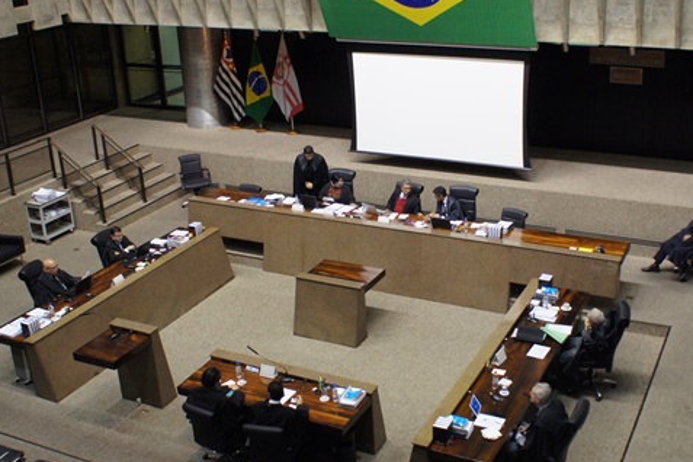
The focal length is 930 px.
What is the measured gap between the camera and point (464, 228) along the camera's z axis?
12.6 m

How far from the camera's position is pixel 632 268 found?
43.3ft

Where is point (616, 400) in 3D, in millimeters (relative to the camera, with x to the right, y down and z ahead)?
(2941, 1841, 10141)

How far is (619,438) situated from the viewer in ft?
31.1

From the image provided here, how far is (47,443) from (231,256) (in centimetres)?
508

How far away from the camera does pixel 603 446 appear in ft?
30.7

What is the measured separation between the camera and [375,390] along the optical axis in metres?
9.19

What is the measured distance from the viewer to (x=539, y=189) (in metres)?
14.2

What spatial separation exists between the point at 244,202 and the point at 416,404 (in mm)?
4880

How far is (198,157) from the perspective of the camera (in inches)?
632

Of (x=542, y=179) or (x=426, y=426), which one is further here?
(x=542, y=179)

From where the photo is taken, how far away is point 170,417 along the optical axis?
10.3 meters

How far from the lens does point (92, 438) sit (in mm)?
9664

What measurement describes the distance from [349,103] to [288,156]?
2014 millimetres

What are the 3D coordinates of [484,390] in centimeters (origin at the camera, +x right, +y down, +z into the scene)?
(135, 156, 911)

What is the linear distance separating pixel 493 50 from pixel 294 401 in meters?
7.30

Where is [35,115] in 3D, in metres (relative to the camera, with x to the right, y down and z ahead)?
(-5.92, -2.20, 17.52)

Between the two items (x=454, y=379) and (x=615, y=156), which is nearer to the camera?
(x=454, y=379)

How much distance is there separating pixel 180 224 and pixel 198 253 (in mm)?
2761

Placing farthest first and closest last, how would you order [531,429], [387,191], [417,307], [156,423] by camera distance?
[387,191] > [417,307] > [156,423] > [531,429]

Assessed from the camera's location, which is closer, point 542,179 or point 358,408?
point 358,408

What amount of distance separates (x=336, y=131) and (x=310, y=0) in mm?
3435

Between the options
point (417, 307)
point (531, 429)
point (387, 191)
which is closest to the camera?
point (531, 429)
